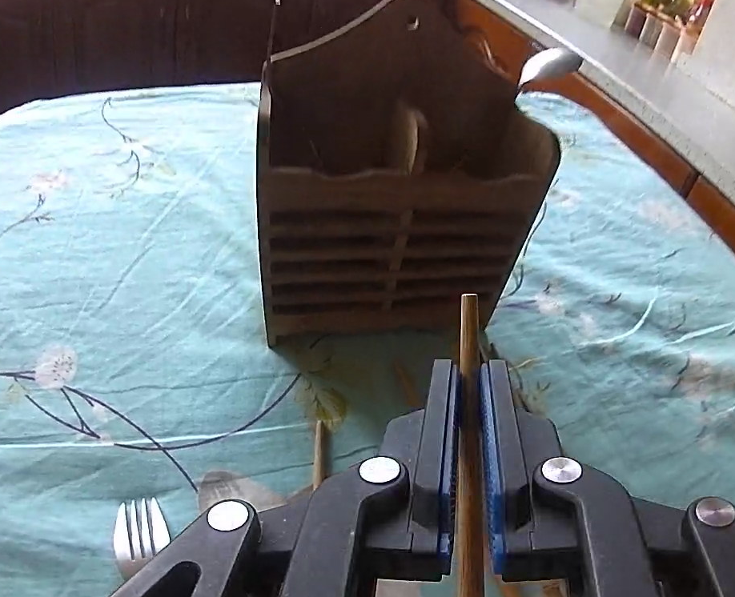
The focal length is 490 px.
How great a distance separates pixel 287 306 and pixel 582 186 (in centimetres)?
35.0

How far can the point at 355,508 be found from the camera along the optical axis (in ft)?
0.23

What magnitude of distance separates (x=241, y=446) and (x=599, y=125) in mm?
616

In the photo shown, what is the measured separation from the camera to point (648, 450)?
10.22 inches

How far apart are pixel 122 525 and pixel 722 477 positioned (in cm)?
34.6

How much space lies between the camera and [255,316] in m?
0.30

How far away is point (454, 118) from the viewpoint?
0.26 meters

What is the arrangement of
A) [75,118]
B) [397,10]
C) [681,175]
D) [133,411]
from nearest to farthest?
[397,10] < [133,411] < [75,118] < [681,175]

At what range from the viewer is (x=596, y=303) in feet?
1.13

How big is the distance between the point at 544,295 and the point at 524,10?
2.682 ft

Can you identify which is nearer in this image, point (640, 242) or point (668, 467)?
point (668, 467)

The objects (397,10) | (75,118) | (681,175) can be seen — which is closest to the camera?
(397,10)

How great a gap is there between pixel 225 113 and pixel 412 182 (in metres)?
0.33

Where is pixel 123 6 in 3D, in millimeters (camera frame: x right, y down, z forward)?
(-647, -679, 955)

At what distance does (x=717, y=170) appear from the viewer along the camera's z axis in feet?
1.56

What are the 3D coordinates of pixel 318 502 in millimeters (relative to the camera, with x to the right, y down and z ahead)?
(-9, 31, 72)

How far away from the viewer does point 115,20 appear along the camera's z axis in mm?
975

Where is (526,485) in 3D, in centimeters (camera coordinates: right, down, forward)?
(2.4, 3.0, 7.1)

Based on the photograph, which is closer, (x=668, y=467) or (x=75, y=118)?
(x=668, y=467)

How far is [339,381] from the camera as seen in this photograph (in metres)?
0.28

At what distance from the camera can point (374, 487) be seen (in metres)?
0.07

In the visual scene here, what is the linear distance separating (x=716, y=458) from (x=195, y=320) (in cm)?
34.5
